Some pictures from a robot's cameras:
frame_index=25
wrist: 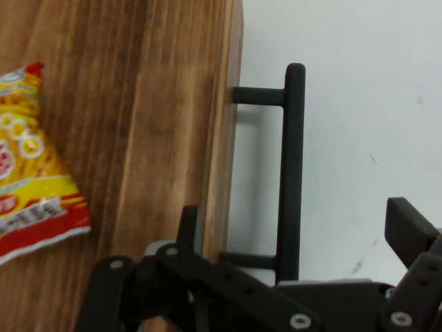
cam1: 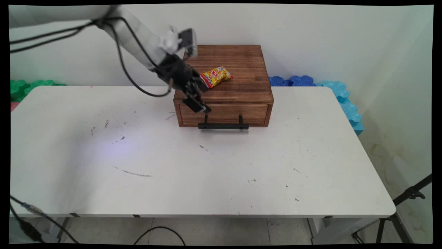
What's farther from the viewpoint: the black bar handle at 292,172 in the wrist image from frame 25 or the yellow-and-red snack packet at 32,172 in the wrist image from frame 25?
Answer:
I'd go with the black bar handle.
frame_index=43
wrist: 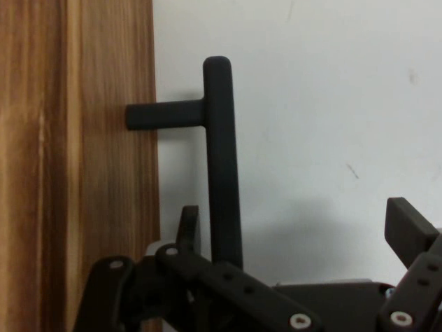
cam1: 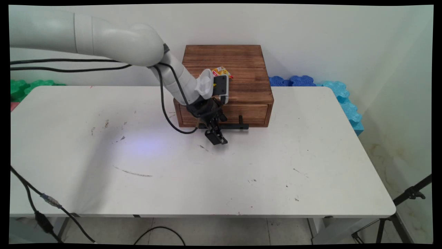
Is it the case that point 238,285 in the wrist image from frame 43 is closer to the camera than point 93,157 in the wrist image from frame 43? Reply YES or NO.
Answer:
YES
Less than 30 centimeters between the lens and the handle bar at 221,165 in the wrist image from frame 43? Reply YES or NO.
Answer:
YES
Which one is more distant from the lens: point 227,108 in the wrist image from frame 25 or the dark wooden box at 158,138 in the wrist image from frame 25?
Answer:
It would be point 227,108 in the wrist image from frame 25.
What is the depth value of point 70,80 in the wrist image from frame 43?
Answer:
15.8 centimeters from the camera.
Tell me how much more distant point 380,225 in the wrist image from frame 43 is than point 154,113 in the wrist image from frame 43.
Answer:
Looks like 3.8 centimeters.
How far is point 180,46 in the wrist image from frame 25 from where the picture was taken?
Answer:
26.6 centimeters from the camera.
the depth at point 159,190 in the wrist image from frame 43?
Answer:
Depth: 27.0 centimeters.
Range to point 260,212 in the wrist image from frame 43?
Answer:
25.8 centimeters or so.
